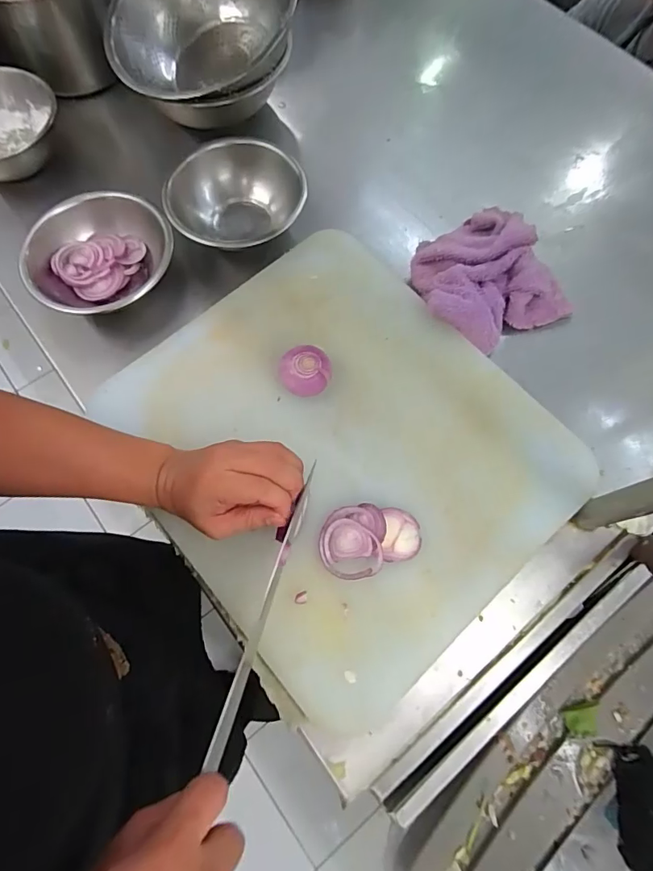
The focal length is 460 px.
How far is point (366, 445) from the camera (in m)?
0.41
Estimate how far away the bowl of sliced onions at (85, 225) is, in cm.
49.3
